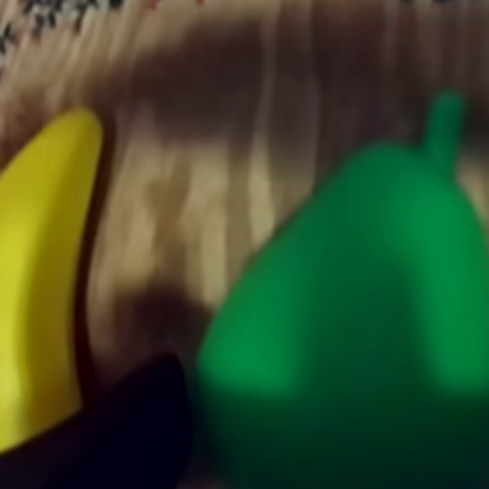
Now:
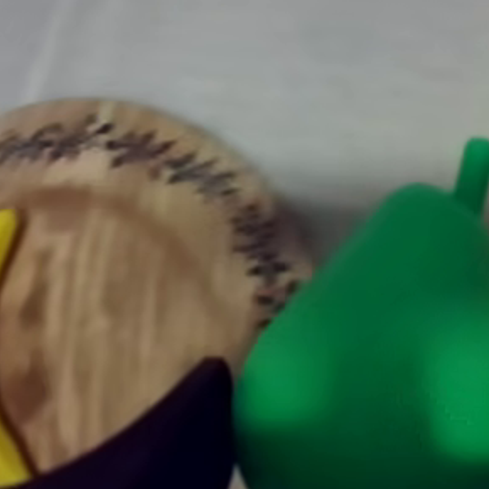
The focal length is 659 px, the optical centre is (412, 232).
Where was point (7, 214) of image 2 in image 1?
[77, 120]
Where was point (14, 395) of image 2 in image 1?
hidden
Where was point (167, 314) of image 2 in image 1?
hidden
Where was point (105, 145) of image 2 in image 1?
out of view
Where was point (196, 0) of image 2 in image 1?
out of view
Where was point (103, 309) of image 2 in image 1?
hidden
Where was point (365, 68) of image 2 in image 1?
out of view
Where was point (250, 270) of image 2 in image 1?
out of view
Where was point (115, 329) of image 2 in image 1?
hidden
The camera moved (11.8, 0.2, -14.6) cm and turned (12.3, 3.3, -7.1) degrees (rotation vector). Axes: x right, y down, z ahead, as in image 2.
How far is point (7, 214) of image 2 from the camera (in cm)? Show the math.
In image 1: (77, 120)
Lens distortion: too large to triangulate
Depth ≈ 28.6 cm
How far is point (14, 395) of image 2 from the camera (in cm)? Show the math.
In image 1: hidden, so can't triangulate
Depth ≈ 28.6 cm
